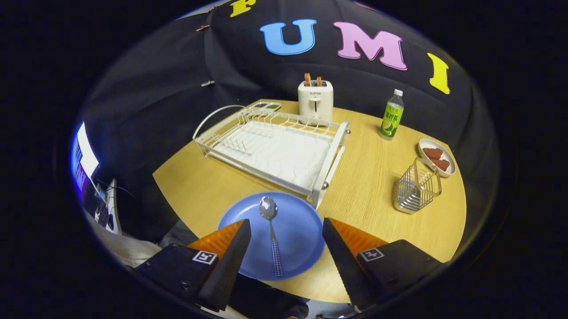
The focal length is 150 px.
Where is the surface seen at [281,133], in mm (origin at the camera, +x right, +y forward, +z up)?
(-22, 470, 120)

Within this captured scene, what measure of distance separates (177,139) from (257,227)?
868 millimetres

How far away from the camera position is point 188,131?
0.763 m

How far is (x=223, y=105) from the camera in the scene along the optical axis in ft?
2.932

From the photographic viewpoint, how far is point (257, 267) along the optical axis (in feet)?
0.595

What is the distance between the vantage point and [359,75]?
0.487 m

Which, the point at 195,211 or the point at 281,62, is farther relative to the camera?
the point at 281,62

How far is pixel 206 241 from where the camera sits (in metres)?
0.087

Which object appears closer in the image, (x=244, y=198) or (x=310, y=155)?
(x=244, y=198)

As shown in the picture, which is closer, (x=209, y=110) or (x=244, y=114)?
(x=244, y=114)

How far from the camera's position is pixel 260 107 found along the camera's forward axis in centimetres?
66.2

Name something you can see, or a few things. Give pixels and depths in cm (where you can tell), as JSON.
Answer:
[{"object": "blue plate", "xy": [301, 230], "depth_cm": 22.6}, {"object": "small tray", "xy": [266, 106], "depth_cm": 65.7}, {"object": "worktop", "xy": [368, 186], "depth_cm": 30.1}, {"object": "single white dish rack", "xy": [275, 148], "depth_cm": 41.6}, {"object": "lit screen", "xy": [84, 159]}]

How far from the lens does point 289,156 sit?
0.386 meters

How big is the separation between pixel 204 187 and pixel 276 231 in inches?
9.39

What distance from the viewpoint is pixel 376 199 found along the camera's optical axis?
27.2 centimetres

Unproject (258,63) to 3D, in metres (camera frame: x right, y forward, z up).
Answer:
(-0.170, 0.638, 0.686)

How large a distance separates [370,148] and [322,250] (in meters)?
0.366

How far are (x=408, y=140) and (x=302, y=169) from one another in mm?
454
